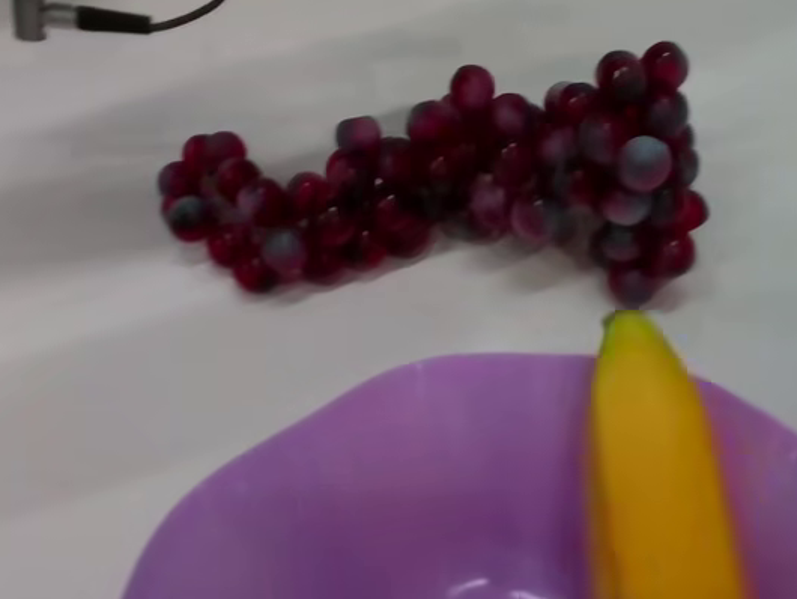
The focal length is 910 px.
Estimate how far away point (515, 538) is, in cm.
27.4
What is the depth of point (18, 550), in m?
0.29
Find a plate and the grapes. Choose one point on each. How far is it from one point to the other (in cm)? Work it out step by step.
Plate: pixel (367, 480), depth: about 26.6 cm
Grapes: pixel (442, 185), depth: about 37.2 cm
Difference across the image: about 9.4 cm
Depth difference = 37.2 - 26.6 = 10.6 cm
Distance = sqrt(difference across the image^2 + depth difference^2) = sqrt(9.4^2 + 10.6^2) = 14.2 cm
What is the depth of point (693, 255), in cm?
34.5
